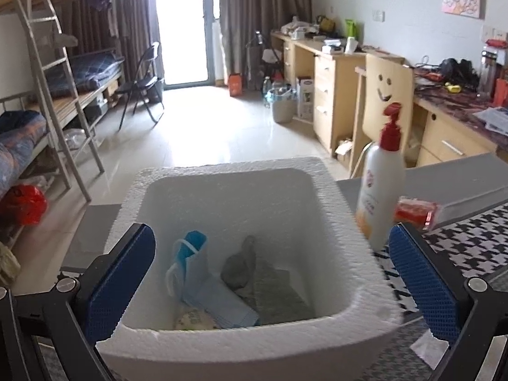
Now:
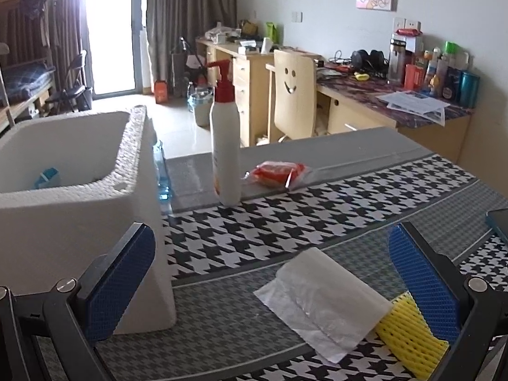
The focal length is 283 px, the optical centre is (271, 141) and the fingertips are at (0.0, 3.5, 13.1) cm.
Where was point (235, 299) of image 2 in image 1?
[394, 354]
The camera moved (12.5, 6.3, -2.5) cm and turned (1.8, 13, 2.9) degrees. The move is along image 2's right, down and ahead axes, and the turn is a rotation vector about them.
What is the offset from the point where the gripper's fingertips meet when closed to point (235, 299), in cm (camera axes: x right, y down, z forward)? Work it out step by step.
In image 1: (394, 354)
Lens distortion: too large to triangulate
Depth ≈ 25.3 cm
Right of the camera ≈ -3.6 cm
Down from the camera ≈ 15.9 cm
Offset = (right, down, depth) − fingertips = (-3.6, 15.9, 25.3) − (0.0, 3.5, 13.1) = (-3.6, 12.4, 12.2) cm
Between the fingers? no
